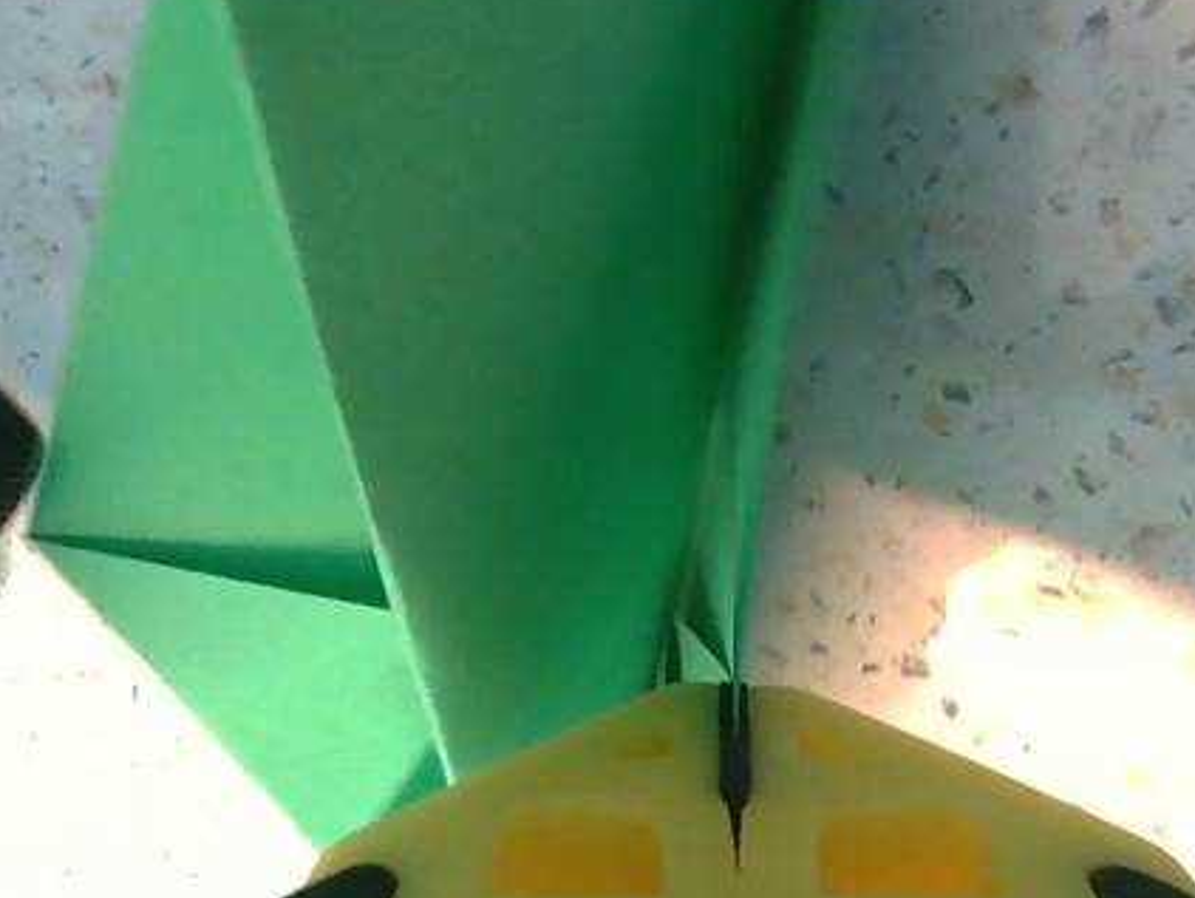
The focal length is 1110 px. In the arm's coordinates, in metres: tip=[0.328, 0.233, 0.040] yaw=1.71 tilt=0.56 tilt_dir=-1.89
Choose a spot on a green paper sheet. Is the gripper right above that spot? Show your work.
Green paper sheet: at (488, 83)
Spot straight below the gripper: (882, 595)
Offset right in the image ≈ -0.015 m
Offset up in the image ≈ 0.055 m
Image right, in the arm's axes = (cos(yaw), sin(yaw)) = (cos(1.71), sin(1.71)) = (-0.139, 0.990)
Image up, in the arm's axes = (-sin(yaw), cos(yaw)) = (-0.990, -0.139)
Move = offset right · image right + offset up · image up = -0.015 · (-0.139, 0.990) + 0.055 · (-0.990, -0.139) = (-0.052, -0.022) m
New position = tip + move = (0.328, 0.233) + (-0.052, -0.022) = (0.276, 0.211) m
Distance to move = √((-0.052)² + (-0.022)²) = 0.056 m
Lined up (within 0.02 m)? 0.056 ≥ 0.02, so no
